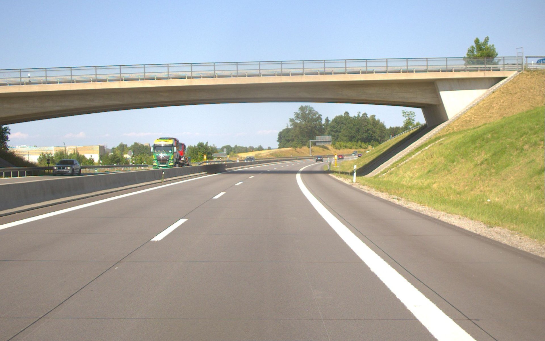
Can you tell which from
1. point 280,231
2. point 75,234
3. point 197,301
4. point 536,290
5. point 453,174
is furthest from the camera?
point 453,174

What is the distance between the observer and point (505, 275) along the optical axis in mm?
12607

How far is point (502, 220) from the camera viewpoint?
76.8 feet

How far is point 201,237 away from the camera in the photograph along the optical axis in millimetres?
17964

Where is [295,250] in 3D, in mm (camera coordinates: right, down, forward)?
(406, 1334, 15605)

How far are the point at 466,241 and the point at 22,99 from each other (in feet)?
213

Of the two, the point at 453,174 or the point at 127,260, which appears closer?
the point at 127,260

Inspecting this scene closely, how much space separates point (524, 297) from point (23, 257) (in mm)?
7286

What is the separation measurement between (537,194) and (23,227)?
19.0 meters

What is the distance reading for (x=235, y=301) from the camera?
10172 mm

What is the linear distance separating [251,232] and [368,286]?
766cm

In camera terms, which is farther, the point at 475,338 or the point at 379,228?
the point at 379,228

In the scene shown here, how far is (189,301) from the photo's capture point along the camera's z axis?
10116 mm

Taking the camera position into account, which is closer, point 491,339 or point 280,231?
point 491,339

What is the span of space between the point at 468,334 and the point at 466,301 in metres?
2.06

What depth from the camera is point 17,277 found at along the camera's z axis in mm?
11905

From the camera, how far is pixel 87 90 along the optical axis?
260 ft

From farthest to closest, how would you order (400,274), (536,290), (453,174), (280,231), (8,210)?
(453,174) → (8,210) → (280,231) → (400,274) → (536,290)

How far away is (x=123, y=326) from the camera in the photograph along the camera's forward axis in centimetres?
859

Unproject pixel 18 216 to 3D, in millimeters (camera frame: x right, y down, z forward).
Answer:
(-6117, 1201, 23579)

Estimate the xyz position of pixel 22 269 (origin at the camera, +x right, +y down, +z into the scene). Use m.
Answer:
(-3.27, 1.34, 12.82)

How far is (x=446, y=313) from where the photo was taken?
955 cm

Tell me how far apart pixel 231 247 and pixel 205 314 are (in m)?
6.82
